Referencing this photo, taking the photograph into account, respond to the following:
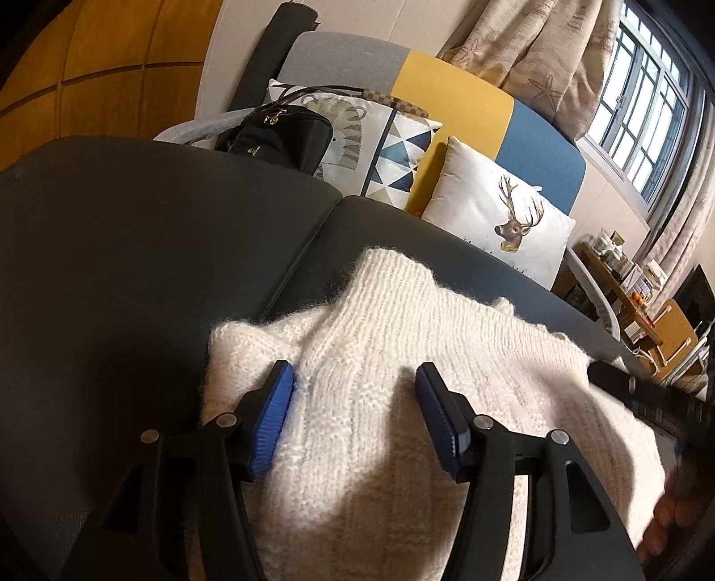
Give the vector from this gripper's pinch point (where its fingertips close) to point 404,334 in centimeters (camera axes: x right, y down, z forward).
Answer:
(2.8, -1.5, 1.6)

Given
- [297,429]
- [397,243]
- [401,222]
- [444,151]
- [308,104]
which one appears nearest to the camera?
[297,429]

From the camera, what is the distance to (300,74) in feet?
2.081

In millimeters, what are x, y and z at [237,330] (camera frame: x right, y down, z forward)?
(-54, 15, 120)

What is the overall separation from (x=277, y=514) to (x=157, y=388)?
0.291ft

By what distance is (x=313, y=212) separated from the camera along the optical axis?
275mm

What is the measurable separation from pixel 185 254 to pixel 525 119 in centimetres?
98.9

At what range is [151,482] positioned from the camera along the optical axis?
45 millimetres

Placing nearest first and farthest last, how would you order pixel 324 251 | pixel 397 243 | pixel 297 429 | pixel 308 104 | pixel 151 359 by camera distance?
pixel 297 429 < pixel 151 359 < pixel 324 251 < pixel 397 243 < pixel 308 104

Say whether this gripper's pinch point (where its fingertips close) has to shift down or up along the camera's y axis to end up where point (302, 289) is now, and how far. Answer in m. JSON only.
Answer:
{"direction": "up", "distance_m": 0.041}

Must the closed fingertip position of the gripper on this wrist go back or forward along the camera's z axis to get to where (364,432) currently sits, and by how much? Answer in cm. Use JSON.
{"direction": "back", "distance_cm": 3.2}

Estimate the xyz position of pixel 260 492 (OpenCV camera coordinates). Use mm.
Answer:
(-32, 67, 74)

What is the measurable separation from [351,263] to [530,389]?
171mm

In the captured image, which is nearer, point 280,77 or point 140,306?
point 140,306

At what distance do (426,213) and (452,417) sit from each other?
0.716 meters

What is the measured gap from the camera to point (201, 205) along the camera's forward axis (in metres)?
0.226

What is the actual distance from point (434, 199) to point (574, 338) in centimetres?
54.3

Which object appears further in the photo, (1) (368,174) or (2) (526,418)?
(1) (368,174)

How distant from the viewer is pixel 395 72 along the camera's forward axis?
0.610 m

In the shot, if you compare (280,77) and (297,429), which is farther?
(280,77)

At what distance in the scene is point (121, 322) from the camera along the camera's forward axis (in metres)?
0.123

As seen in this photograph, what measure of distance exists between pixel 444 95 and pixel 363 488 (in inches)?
35.71

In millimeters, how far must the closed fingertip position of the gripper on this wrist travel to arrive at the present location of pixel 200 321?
94

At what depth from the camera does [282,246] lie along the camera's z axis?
8.61 inches

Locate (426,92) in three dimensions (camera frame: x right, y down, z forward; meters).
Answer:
(0.221, -0.610, 0.625)

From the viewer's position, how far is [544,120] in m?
0.621

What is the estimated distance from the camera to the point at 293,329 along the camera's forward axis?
0.139m
